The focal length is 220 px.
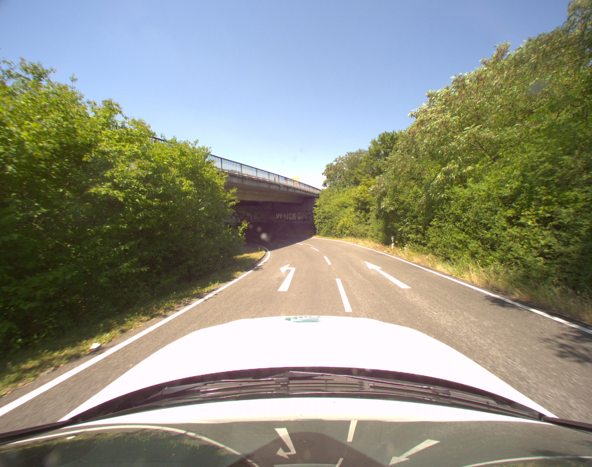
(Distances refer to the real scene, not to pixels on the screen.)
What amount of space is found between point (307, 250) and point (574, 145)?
44.6ft

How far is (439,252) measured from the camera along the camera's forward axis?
9.24 m

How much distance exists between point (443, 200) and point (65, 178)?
11.9 m

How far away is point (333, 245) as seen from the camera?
66.9 ft

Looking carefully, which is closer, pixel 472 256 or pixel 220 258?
pixel 472 256

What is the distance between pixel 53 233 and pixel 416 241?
1353 cm

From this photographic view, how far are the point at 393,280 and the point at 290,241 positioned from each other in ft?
69.3

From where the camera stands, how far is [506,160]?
24.1ft

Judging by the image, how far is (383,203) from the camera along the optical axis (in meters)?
13.7

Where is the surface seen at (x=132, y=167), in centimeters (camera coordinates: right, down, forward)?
(-357, -136, 472)

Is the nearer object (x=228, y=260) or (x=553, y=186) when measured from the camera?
(x=553, y=186)

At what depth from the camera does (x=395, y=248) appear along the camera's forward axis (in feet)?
44.3

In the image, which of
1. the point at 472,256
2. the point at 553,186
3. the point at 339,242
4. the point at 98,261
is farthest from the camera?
the point at 339,242

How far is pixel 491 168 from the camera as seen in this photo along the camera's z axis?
8.08 metres

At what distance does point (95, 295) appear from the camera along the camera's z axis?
207 inches

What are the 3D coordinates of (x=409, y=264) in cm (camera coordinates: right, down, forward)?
(459, 135, 926)

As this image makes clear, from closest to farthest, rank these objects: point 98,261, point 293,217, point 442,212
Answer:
point 98,261, point 442,212, point 293,217

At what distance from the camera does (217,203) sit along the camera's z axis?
863 centimetres

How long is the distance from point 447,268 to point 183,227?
9.19m

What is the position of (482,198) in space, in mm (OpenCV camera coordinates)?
(5957, -1077, 7250)

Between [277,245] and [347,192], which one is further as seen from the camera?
[347,192]

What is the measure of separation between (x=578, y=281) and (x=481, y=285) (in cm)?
171

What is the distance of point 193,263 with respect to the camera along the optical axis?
7680 millimetres
